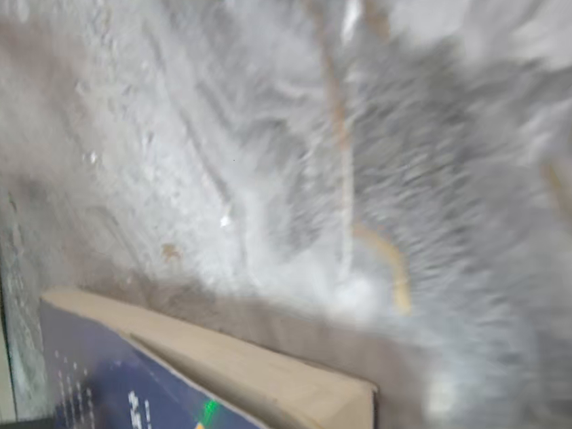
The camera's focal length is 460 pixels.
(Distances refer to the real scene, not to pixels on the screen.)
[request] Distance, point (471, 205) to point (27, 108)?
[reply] About 0.193 m
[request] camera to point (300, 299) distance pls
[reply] About 0.103 m
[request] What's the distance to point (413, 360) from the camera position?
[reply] About 0.082 m
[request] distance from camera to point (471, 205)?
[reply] About 0.073 m
